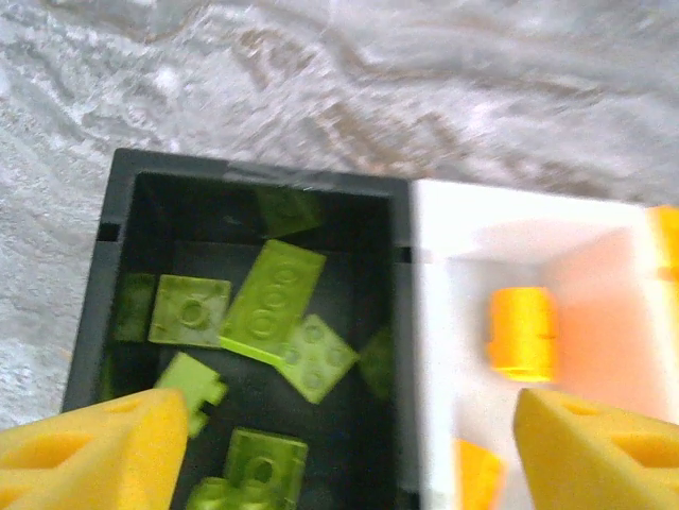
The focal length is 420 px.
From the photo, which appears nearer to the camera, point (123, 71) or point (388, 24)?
point (123, 71)

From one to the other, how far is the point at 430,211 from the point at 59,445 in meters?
0.145

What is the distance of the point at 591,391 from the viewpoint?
0.215 meters

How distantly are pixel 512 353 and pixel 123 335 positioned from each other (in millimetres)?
184

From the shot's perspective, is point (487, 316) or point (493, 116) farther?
point (493, 116)

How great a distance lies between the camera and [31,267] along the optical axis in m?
0.211

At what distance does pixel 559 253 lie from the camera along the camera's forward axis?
23.5cm

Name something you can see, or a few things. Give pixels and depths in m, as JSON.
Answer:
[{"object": "black bin", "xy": [212, 176], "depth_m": 0.161}]

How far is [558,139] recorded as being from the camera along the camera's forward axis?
0.305 m

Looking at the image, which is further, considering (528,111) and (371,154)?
(528,111)

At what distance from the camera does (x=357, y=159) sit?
26.6 cm

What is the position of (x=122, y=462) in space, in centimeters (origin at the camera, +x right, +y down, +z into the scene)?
(-3.7, 3.4, 6.9)

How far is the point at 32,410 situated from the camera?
19.3 cm

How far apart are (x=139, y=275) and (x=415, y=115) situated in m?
0.205

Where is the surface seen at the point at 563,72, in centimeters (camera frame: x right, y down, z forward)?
(17.4, -14.5, 32.6)

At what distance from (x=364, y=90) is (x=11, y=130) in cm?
21.1

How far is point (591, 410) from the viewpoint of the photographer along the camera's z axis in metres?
0.077

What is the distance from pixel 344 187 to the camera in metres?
0.171
